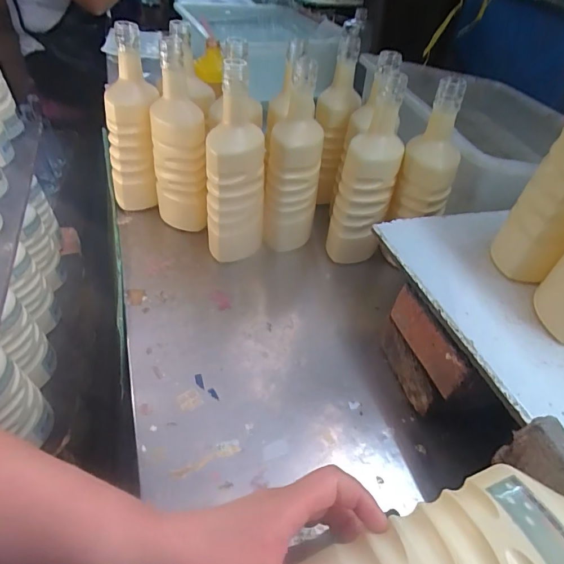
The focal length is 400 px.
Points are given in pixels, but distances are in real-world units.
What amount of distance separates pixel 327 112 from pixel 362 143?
0.399ft

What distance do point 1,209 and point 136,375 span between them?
13.55 inches

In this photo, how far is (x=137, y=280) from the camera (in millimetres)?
534

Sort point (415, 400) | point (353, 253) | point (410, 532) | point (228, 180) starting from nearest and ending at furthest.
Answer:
point (410, 532)
point (415, 400)
point (228, 180)
point (353, 253)

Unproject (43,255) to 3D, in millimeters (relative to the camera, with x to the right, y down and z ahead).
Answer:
(-445, -50, 743)

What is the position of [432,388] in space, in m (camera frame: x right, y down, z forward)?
(0.152, 0.107, 0.404)

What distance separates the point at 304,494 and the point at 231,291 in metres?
0.331

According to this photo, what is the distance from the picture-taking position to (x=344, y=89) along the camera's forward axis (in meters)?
0.593

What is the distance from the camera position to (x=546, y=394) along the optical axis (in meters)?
0.317

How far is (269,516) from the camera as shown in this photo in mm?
229

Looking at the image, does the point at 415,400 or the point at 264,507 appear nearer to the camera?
the point at 264,507

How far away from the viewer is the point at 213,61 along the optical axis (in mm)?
621

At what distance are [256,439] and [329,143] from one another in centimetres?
45.8

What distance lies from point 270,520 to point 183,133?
461 mm

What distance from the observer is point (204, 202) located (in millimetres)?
581

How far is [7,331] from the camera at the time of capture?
570mm

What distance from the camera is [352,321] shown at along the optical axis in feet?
1.718

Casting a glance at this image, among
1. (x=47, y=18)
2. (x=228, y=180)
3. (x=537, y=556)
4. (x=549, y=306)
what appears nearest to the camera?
(x=537, y=556)

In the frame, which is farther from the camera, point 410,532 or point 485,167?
point 485,167

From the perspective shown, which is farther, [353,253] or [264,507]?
[353,253]

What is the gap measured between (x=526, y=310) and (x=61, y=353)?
0.737m

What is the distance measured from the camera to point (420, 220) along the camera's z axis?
0.489 m

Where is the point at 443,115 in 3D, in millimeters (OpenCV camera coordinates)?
(191, -197, 472)
